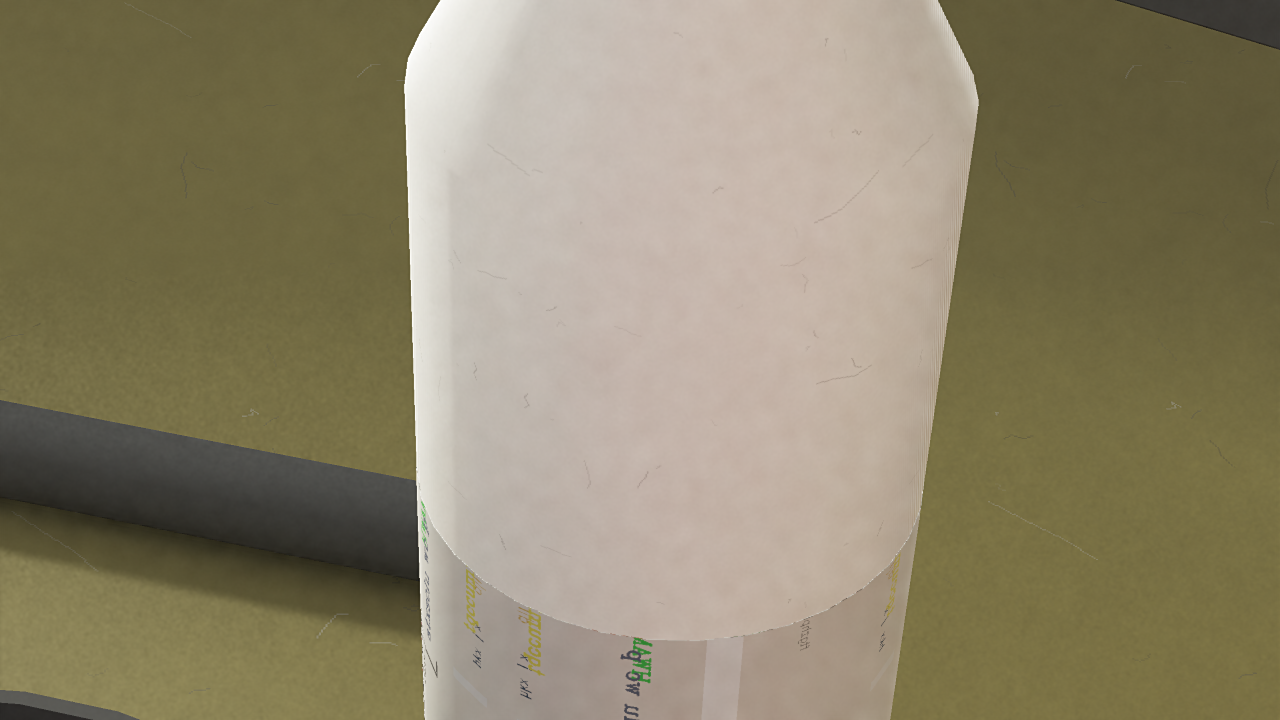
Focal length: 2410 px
depth at the spot at pixel 884,642: 416 millimeters
depth diff the spot at pixel 1065,243 - the spot at pixel 620,17: 409 millimeters
the spot at pixel 241,211 camera range: 740 millimeters
camera-nearest of the spot at pixel 531,406 and the spot at pixel 976,178: the spot at pixel 531,406
the spot at pixel 865,650 depth (from camera): 409 millimeters
Euclidean distance the spot at pixel 531,406 to the spot at pixel 976,178: 428 millimeters
